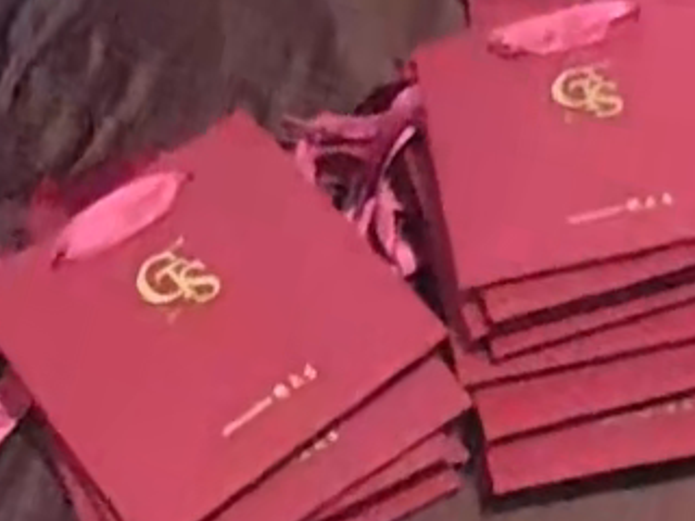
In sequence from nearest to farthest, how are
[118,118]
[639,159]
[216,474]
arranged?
[216,474] < [639,159] < [118,118]

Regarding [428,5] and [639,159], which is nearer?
[639,159]

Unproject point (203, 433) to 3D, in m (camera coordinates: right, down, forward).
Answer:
(-0.054, 0.065, 0.476)

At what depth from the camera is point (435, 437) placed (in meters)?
0.497

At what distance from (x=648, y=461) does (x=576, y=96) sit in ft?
0.517

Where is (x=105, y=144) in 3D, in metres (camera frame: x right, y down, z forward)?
(-0.126, -0.060, 0.662)

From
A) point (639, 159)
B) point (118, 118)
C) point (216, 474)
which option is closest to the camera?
point (216, 474)

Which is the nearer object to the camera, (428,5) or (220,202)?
(220,202)

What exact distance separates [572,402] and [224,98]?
290mm

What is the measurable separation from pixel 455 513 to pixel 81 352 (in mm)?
159

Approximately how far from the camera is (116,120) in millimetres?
673

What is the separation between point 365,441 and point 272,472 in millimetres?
40

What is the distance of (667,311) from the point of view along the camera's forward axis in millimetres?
491

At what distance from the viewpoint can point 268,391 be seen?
486 mm

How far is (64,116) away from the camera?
675mm

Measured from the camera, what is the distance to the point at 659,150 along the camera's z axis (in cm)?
51.4

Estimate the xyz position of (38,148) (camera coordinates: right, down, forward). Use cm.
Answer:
(-15.9, -5.7, 65.7)

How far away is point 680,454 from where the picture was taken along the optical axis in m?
0.489

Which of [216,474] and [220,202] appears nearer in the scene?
[216,474]

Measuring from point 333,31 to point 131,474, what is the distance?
32.9cm

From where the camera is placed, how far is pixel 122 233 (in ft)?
1.688

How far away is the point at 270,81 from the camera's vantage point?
2.282 feet

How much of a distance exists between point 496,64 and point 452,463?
177mm
